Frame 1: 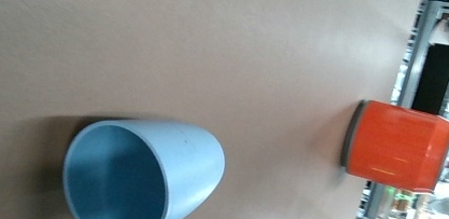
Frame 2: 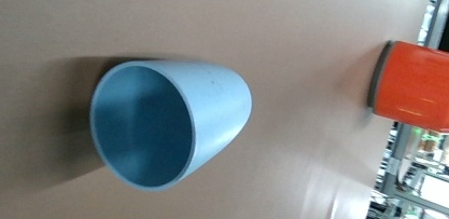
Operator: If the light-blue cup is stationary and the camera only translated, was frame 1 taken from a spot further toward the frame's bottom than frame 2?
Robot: no
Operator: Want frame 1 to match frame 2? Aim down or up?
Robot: down
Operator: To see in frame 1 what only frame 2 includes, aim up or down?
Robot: down
